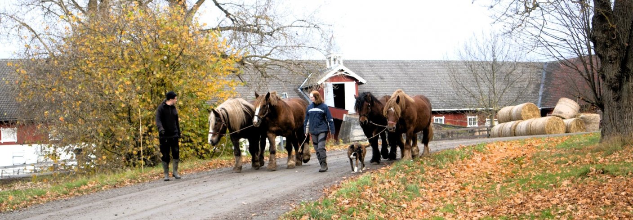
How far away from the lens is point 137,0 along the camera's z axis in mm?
22828

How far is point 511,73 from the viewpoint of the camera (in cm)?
4516

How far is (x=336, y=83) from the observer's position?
4109 cm

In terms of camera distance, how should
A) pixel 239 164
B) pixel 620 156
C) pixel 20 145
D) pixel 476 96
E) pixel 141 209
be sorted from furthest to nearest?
pixel 476 96, pixel 20 145, pixel 239 164, pixel 620 156, pixel 141 209

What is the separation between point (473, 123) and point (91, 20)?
1355 inches

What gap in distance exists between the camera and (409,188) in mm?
11633

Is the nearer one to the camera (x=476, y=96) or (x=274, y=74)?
(x=274, y=74)

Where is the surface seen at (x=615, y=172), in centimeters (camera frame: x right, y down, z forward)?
(535, 112, 1150)

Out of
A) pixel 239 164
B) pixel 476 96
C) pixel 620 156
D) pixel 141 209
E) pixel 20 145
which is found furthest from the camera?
pixel 476 96

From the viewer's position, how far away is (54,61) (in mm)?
18578

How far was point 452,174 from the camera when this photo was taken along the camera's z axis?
13.7m

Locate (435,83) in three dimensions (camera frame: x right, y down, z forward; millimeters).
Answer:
(9340, -2040, 50344)

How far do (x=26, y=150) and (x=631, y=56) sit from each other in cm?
3298

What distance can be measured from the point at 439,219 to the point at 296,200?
233 cm

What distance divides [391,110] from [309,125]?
6.09 ft

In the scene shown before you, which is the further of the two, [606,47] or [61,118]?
[61,118]

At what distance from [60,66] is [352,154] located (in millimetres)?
9469

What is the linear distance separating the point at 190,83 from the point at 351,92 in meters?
25.9

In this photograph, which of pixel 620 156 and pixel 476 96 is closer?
pixel 620 156

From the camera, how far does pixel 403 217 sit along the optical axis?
957cm

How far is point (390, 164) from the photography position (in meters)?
15.2

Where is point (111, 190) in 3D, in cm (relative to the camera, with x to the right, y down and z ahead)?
(-426, 166, 1334)

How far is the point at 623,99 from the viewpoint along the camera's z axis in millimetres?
13938
